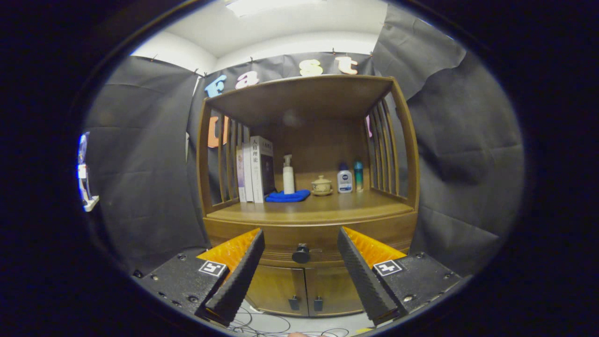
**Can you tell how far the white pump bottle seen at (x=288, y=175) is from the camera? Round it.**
60 cm.

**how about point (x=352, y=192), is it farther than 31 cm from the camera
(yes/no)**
Yes.

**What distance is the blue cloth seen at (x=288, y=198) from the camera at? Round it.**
50 cm.

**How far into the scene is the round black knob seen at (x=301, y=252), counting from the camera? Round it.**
26 cm.

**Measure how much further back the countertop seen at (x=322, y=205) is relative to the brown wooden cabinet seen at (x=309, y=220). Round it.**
11 cm.

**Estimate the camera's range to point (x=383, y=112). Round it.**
42 cm.

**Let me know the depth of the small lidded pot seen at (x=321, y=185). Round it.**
55 cm.

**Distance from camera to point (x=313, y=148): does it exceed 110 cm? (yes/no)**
No.

